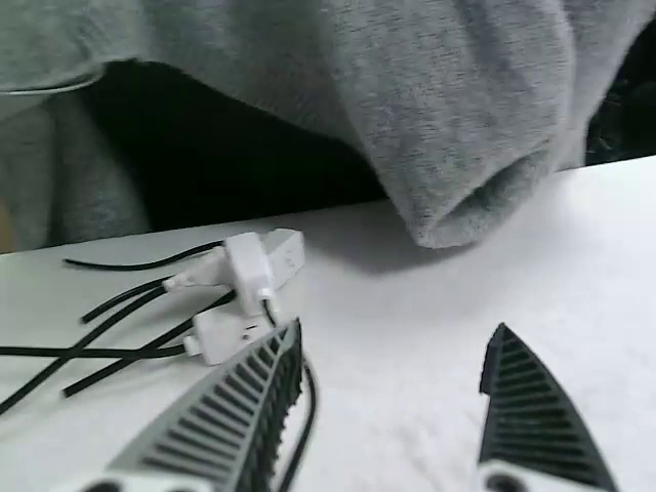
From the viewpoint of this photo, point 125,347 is 28 cm away.
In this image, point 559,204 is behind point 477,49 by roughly 14 cm.
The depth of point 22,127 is 33 cm.
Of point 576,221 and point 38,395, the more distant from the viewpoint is point 576,221.
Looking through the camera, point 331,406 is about 24 cm away.
